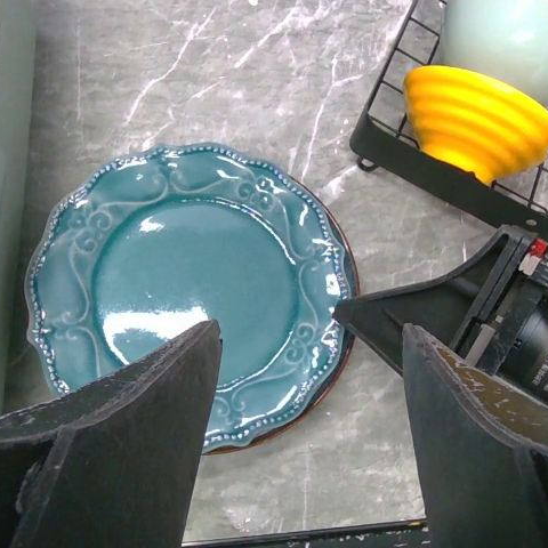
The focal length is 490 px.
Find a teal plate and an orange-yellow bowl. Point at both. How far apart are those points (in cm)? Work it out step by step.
Teal plate: at (191, 239), depth: about 34.2 cm
Orange-yellow bowl: at (483, 126), depth: about 32.8 cm
Gap in the image plane: about 21.2 cm
Depth gap = 34.2 - 32.8 = 1.4 cm
Total distance = sqrt(gap in the image plane^2 + depth gap^2) = sqrt(21.2^2 + 1.4^2) = 21.2 cm
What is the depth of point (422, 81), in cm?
34.2
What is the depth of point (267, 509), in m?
0.348
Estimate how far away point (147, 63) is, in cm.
39.5
